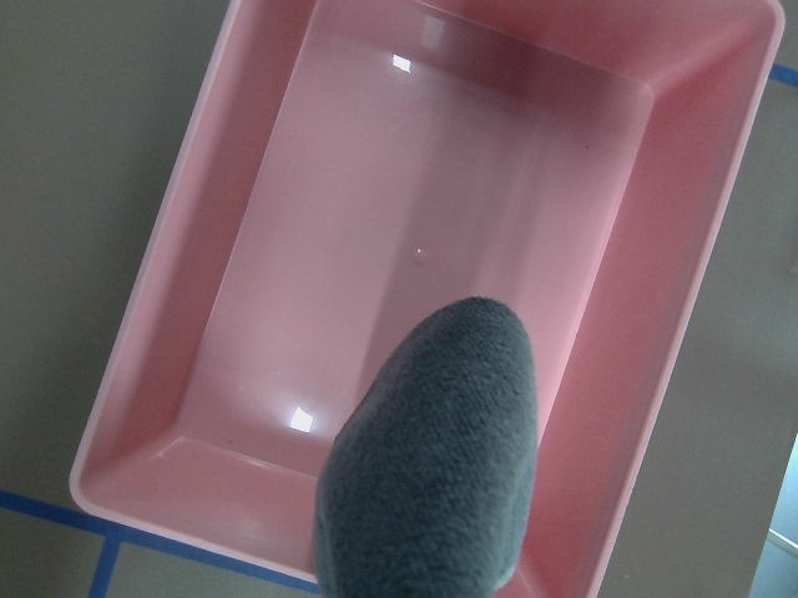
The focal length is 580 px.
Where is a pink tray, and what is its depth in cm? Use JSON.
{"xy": [392, 158], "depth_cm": 36.1}
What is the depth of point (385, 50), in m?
0.360
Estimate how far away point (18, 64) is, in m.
0.352
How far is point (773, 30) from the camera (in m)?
0.270
